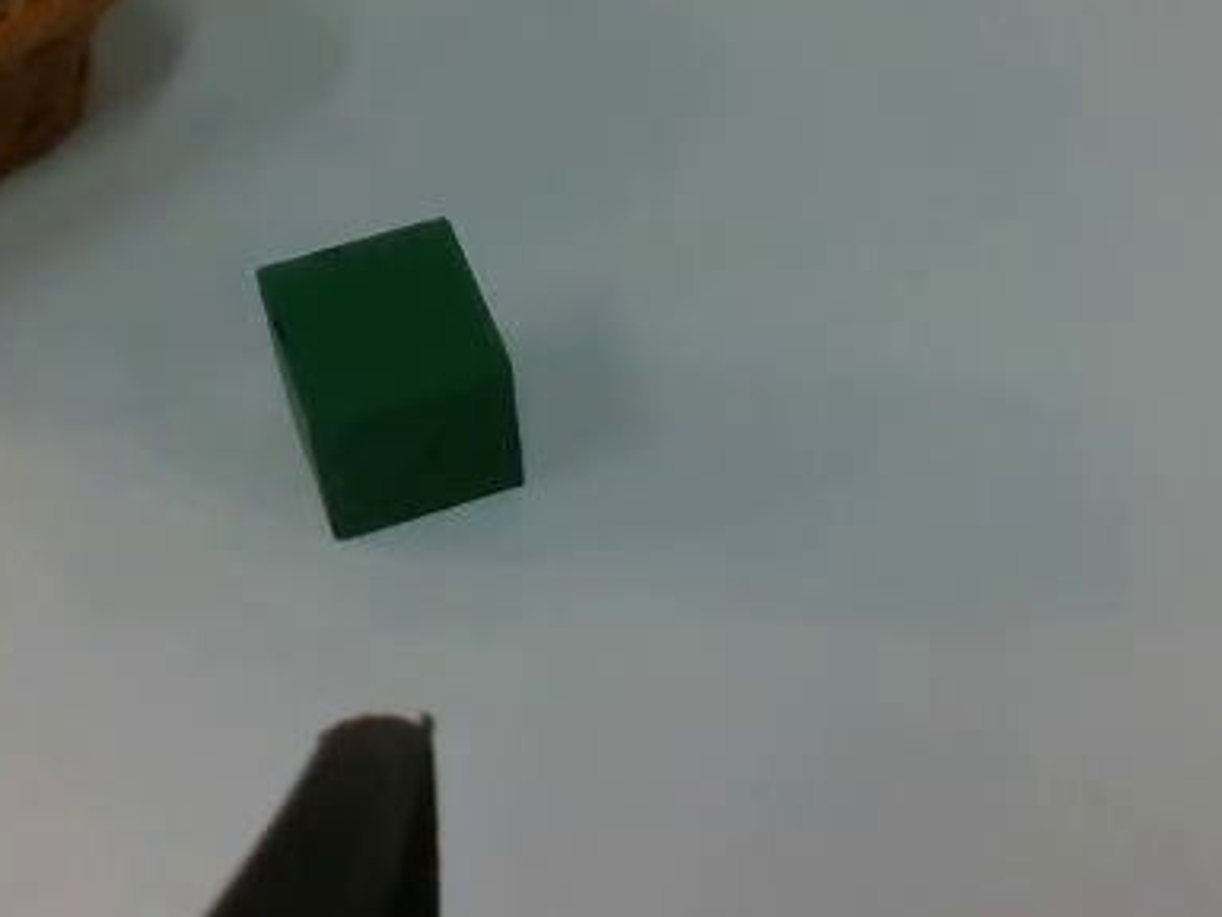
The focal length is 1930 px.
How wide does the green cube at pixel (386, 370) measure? roughly 5.0 centimetres
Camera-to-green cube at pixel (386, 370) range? roughly 43.5 centimetres
